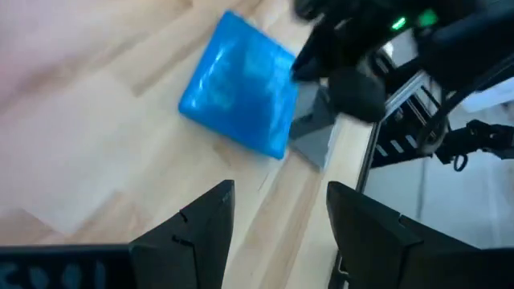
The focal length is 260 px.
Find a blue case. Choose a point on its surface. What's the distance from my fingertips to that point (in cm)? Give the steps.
Where the fingertips would meet: at (283, 192), depth ≈ 11.0 cm
Blue case: at (241, 104), depth ≈ 31.8 cm
Ahead = object depth - fingertip depth = 31.8 - 11.0 = 20.8 cm
Right of the fingertips ≈ -3.2 cm
Down from the fingertips ≈ -7.1 cm
Total distance = √(ahead² + right² + down²) = √(20.8² + (-3.2)² + (-7.1)²) = 22.2 cm
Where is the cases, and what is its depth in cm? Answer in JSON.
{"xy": [241, 87], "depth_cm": 32.2}
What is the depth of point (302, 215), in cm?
36.0
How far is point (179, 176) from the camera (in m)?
0.274
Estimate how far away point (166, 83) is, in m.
0.295
